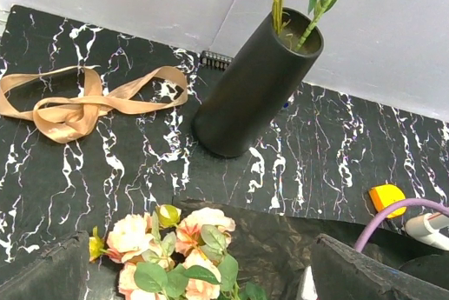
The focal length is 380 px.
> How wide is the vase, so I know how far to open the claw?
a. 0.138 meters b. 0.082 meters
b. 0.082 meters
> Give me a length estimate for the vase.
a. 0.106 meters b. 0.219 meters c. 0.946 meters d. 0.455 meters
b. 0.219 meters
> Range to the ribbon?
a. 1.974 meters b. 0.992 meters c. 0.250 meters d. 0.498 meters
d. 0.498 meters
